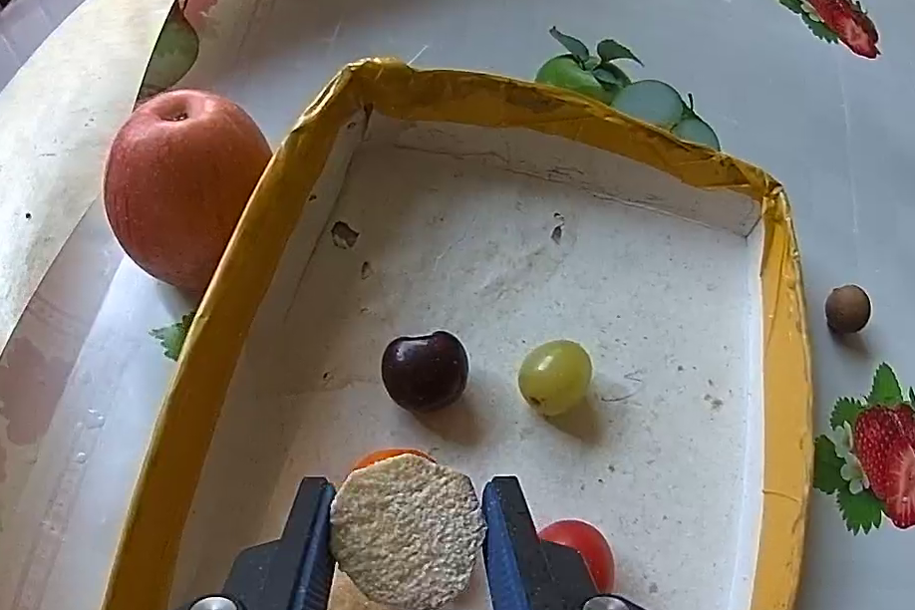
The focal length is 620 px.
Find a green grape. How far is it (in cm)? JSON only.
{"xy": [556, 374], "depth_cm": 19.7}
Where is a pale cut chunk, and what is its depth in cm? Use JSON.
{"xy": [407, 518], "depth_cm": 11.2}
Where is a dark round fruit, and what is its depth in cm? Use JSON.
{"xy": [424, 374], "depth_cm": 19.7}
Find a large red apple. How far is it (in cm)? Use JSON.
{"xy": [185, 162], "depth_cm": 18.9}
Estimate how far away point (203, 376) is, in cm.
17.8
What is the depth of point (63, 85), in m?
0.350
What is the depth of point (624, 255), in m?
0.238
